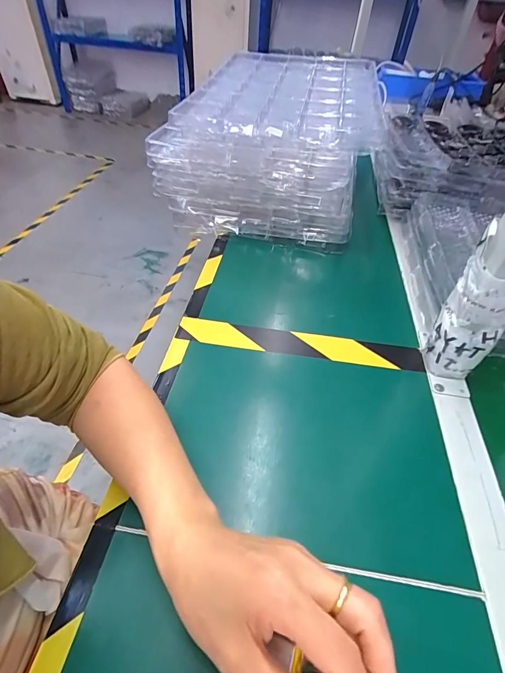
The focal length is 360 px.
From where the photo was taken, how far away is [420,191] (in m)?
0.62

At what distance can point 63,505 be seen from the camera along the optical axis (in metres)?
0.44

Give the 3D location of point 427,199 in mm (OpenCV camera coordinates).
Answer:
(306, -240, 624)

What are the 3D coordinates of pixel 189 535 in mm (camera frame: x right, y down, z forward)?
(-38, 119, 214)

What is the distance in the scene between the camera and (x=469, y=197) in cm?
61.3

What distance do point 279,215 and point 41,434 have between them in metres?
1.04

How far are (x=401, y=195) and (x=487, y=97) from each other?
3.593 ft

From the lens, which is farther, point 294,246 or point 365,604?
point 294,246

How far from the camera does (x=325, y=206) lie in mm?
541

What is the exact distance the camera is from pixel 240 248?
0.61 metres

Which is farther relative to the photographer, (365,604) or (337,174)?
(337,174)

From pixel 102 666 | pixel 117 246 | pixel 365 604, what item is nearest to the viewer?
pixel 365 604

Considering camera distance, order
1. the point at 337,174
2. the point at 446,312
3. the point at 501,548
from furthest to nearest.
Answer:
1. the point at 337,174
2. the point at 446,312
3. the point at 501,548

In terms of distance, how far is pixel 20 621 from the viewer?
32.4cm

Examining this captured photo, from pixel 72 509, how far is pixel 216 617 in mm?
337

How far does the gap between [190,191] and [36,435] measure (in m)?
0.98

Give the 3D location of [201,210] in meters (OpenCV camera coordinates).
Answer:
(-0.083, -0.207, 0.584)

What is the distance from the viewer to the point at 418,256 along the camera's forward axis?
53.8 centimetres

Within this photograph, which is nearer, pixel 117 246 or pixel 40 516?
pixel 40 516

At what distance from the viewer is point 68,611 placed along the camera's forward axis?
0.816ft

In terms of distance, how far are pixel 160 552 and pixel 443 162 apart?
72.4 centimetres

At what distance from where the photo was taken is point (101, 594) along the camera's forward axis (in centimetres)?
25.7

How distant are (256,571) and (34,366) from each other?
0.661 feet
